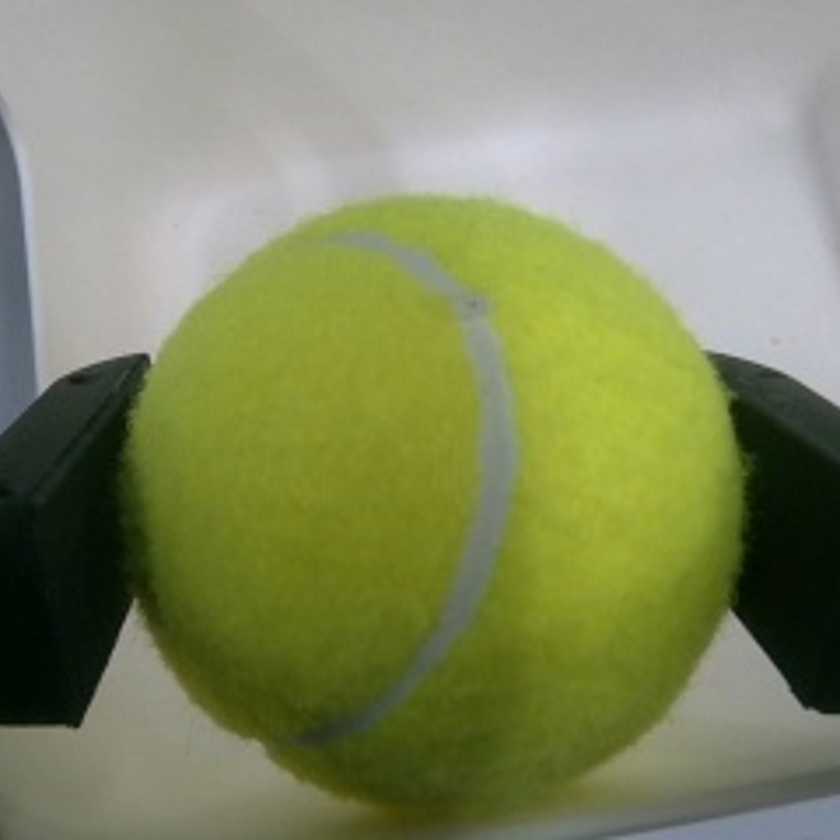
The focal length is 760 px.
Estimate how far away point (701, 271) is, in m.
0.248
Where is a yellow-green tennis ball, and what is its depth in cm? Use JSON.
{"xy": [435, 474], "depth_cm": 6.7}
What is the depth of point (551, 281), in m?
0.074
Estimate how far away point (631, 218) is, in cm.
25.2
